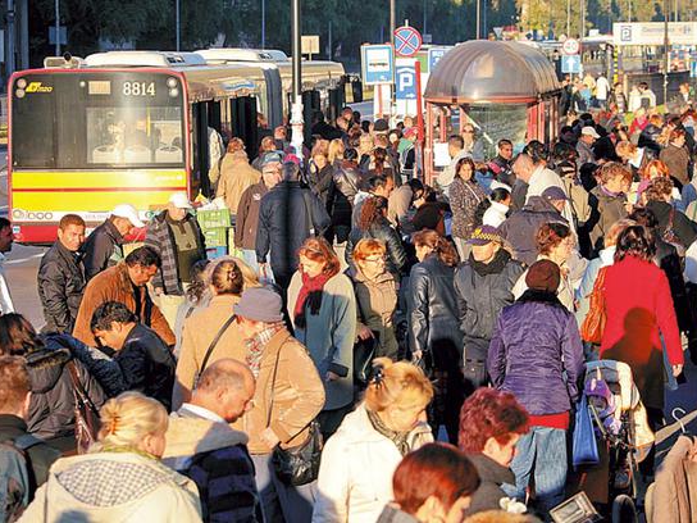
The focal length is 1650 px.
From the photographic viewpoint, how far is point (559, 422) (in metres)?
8.82

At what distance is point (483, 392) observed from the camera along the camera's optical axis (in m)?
6.92

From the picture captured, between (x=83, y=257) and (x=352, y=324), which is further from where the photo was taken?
(x=83, y=257)

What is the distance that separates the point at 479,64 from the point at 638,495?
51.3ft

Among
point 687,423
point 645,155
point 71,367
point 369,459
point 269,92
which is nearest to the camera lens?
point 369,459

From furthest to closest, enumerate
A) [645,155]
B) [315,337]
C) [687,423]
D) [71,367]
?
[645,155] > [687,423] > [315,337] > [71,367]

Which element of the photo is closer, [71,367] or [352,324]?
[71,367]

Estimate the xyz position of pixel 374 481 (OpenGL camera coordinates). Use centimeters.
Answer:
(11, -88, -664)

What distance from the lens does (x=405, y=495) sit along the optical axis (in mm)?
5326

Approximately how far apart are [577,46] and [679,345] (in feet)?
152

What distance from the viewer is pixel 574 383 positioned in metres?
8.86

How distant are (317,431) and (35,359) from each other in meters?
1.50

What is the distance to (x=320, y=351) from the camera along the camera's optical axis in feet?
32.5

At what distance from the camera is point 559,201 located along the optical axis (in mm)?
14182

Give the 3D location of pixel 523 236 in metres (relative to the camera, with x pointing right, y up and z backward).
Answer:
(1.41, 0.20, -13.29)

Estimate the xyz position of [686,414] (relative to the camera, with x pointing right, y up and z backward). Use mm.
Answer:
(2599, -1179, -12700)

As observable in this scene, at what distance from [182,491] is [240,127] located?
2192cm

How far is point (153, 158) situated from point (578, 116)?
16261mm

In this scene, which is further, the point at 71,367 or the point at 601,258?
the point at 601,258

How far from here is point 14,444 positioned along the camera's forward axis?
21.8 ft

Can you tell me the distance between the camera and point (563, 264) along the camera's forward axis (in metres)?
10.9

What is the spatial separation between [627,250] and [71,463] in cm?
550

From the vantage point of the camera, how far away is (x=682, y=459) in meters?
7.39
